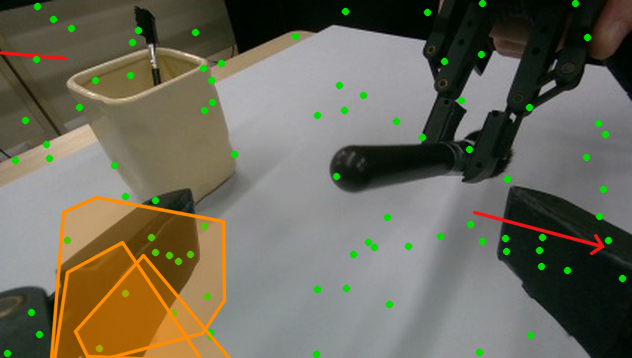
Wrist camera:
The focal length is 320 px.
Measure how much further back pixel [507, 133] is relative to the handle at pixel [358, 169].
around 57 millimetres

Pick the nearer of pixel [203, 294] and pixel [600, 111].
pixel [203, 294]

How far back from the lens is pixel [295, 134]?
around 355 millimetres

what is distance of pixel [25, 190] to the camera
around 311 millimetres

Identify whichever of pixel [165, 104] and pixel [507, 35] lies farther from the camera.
pixel [165, 104]

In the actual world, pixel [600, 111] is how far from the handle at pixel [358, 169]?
around 393 millimetres

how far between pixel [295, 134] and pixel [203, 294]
around 195 millimetres

